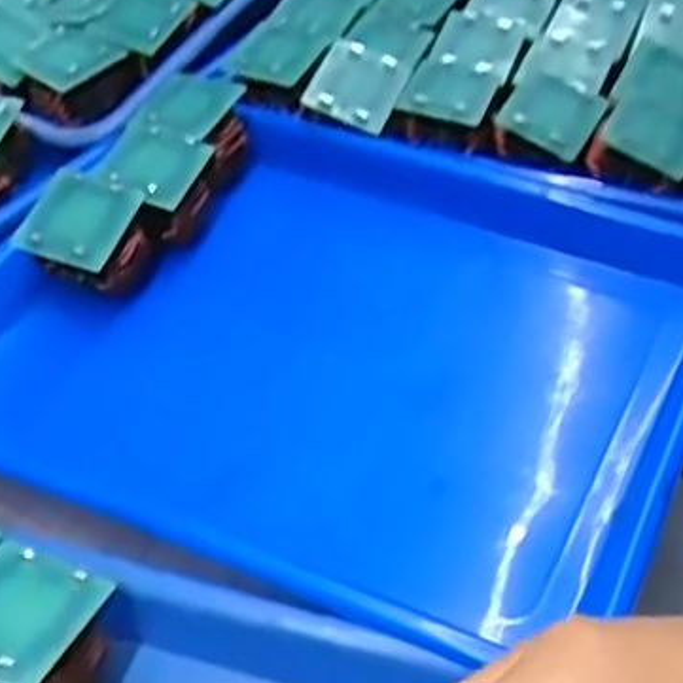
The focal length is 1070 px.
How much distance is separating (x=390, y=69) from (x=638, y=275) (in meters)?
0.18

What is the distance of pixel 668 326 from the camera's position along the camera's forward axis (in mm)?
483

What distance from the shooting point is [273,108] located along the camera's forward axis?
1.959 ft

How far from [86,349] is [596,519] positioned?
0.24 metres

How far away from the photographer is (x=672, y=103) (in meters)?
0.54

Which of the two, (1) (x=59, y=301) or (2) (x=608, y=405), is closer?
(2) (x=608, y=405)

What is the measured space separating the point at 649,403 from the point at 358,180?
20.5 centimetres

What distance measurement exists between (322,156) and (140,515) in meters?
0.25

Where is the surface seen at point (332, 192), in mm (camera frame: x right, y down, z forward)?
(-5, -80, 574)

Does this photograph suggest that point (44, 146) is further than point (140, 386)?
Yes

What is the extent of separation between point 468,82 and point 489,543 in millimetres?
277

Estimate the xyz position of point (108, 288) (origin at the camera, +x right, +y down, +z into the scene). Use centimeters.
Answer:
(-11.0, -2.5, 51.6)

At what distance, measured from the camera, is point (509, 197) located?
532 millimetres

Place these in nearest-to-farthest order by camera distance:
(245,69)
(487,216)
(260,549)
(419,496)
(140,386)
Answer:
(260,549)
(419,496)
(140,386)
(487,216)
(245,69)

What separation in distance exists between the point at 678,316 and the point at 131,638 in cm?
27.5

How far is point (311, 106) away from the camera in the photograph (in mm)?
570

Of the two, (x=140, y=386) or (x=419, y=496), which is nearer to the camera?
(x=419, y=496)

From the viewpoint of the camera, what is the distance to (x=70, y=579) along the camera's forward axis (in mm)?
371

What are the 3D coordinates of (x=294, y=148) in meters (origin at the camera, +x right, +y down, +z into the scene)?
(-0.026, -0.106, 0.586)

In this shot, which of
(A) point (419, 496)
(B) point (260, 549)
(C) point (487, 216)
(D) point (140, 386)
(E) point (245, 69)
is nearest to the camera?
(B) point (260, 549)

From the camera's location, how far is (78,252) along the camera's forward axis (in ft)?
1.61

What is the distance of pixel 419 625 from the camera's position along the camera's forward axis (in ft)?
1.18

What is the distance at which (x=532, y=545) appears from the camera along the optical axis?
0.41m
